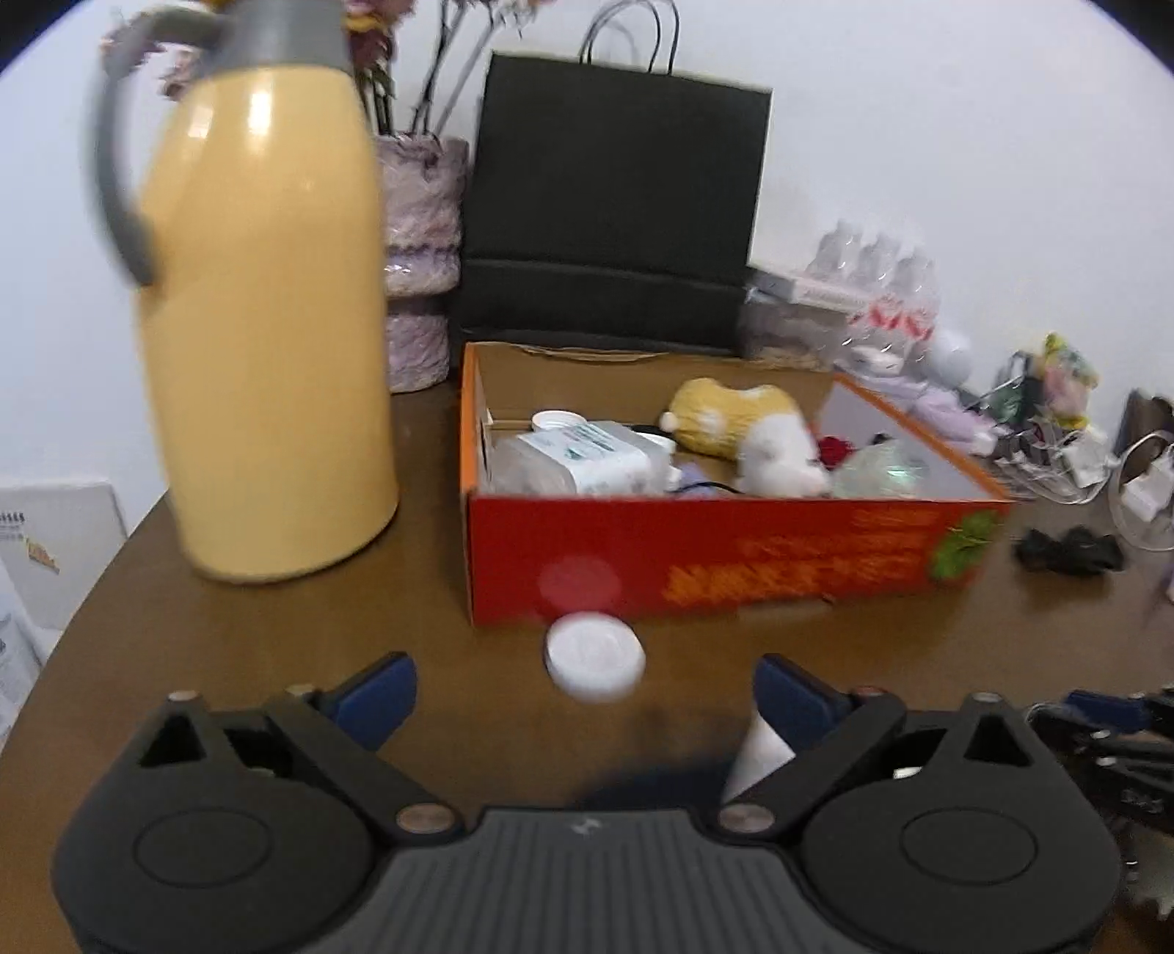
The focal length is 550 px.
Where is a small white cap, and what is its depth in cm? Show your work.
Pixel: (593, 650)
Endpoints: (546, 657), (644, 657)
Size in pixels = 644 - 546 = 98 px
Real size ≈ 4.1 cm
Distance from the camera = focal length * real size / size in pixels = 550 * 4.1 / 98 = 23.0 cm
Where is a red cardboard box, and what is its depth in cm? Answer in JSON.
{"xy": [629, 558], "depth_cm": 22.5}
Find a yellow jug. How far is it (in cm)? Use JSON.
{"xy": [250, 240], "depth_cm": 16.2}
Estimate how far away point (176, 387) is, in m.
0.183
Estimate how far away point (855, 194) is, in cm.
49.5
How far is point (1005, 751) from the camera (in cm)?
6.9
